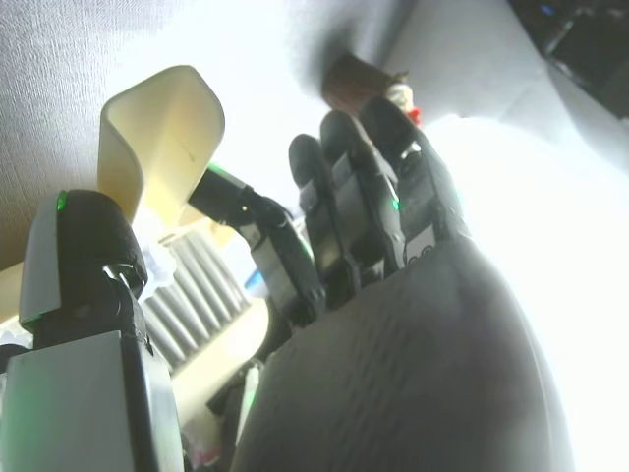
(1) So how far away from us is pixel (x=594, y=215) in this picture, in cm?
Solution: Approx. 29.2 cm
(2) Tell which is farther away: pixel (x=183, y=27) or pixel (x=545, y=125).
Solution: Pixel (x=545, y=125)
(3) Please report the distance between the lens and pixel (x=423, y=41). Use cm.
Solution: Approx. 30.9 cm
(4) How far away does pixel (x=74, y=42) sit from the point where this was shot, in cm?
Solution: Approx. 11.1 cm
